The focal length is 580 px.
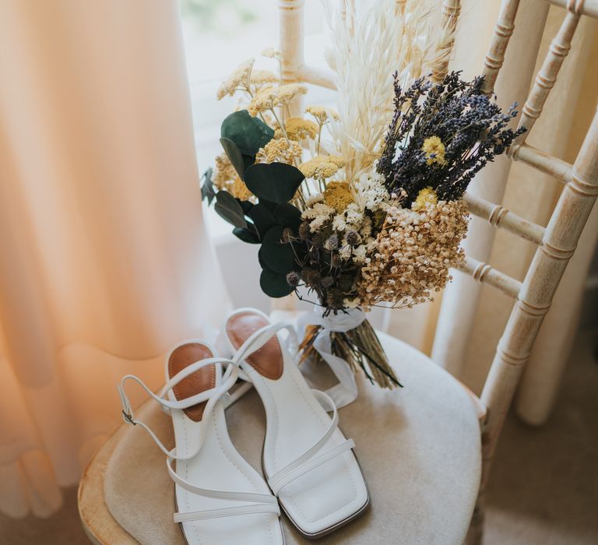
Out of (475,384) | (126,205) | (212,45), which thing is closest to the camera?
(126,205)

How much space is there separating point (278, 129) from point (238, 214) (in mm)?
119

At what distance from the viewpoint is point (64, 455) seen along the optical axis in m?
1.04

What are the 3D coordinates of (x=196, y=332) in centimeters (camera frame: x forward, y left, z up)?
(100, 18, -10)

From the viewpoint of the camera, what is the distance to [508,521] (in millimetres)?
1227

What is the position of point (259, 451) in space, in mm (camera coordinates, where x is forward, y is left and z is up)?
(770, 52, -237)

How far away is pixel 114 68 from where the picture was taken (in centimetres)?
71

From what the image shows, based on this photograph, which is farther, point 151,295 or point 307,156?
point 307,156

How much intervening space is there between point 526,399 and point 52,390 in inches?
39.5

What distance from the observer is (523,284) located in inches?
29.9

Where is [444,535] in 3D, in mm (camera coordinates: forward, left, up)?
(683, -170, -308)

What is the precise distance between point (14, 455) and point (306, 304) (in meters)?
0.60

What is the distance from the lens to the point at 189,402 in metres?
0.77

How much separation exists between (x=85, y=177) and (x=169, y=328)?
295 mm

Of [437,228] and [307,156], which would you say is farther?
[307,156]

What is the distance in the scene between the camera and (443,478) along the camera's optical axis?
0.74m

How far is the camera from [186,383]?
80 cm

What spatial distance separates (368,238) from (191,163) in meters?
0.31

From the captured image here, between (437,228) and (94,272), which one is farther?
(94,272)

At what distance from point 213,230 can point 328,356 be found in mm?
476

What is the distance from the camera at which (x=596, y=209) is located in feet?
3.17

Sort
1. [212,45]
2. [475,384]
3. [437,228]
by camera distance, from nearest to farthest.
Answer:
[437,228] → [212,45] → [475,384]

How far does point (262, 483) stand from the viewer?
0.72 m
